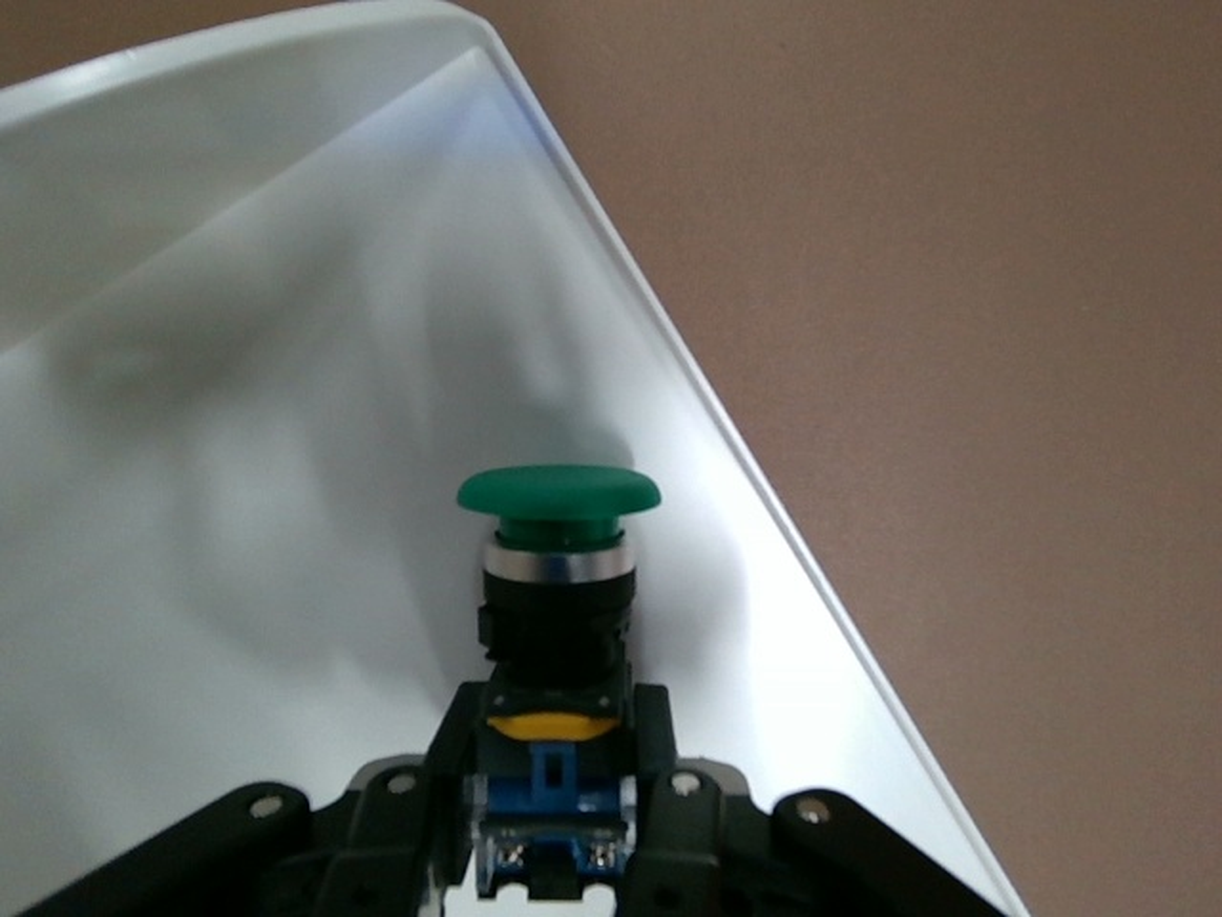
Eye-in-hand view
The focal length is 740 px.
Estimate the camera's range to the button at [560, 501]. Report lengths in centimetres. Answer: around 13.4 cm
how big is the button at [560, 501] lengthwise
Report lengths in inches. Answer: around 1.3 in
